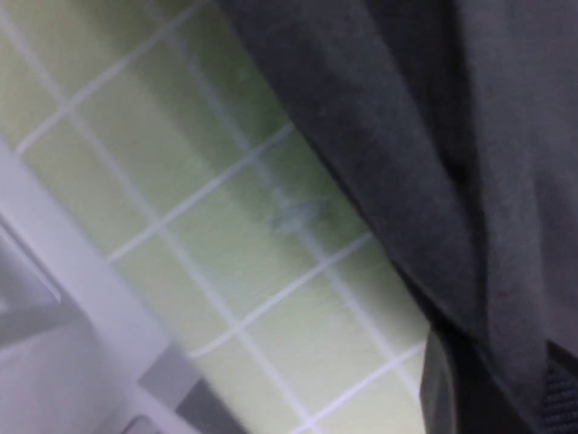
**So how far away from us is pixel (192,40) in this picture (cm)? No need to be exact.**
18 cm

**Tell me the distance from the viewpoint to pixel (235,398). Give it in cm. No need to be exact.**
21 cm

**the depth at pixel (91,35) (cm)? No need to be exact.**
18 cm

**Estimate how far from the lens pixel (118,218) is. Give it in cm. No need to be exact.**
19 cm

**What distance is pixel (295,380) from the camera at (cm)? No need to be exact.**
21 cm

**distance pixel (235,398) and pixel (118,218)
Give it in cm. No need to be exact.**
8 cm

